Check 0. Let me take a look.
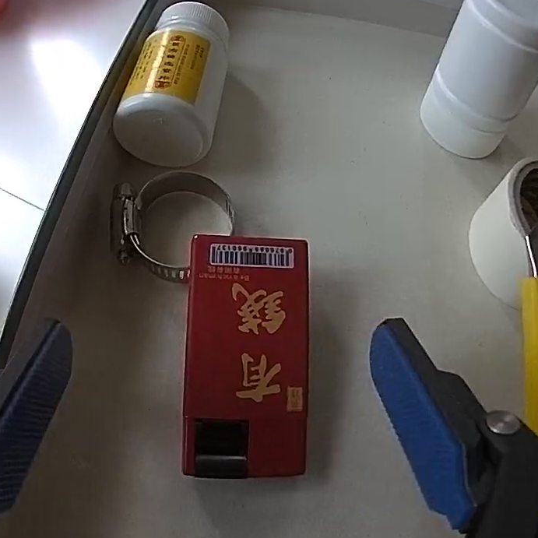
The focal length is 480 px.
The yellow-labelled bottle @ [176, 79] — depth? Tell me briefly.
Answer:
Around 6.1 in.
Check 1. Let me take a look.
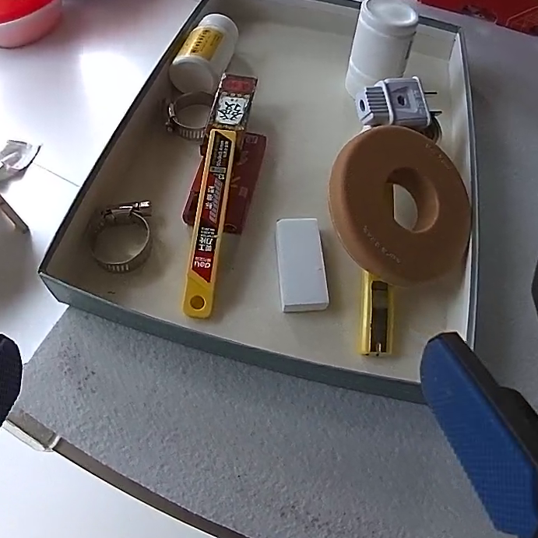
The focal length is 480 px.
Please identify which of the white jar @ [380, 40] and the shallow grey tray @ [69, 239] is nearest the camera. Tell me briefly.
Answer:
The nearer one is the shallow grey tray.
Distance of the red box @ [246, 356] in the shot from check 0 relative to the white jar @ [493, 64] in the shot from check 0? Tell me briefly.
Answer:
They're about 4.8 in apart.
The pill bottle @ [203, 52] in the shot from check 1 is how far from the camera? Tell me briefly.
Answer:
12.0 in.
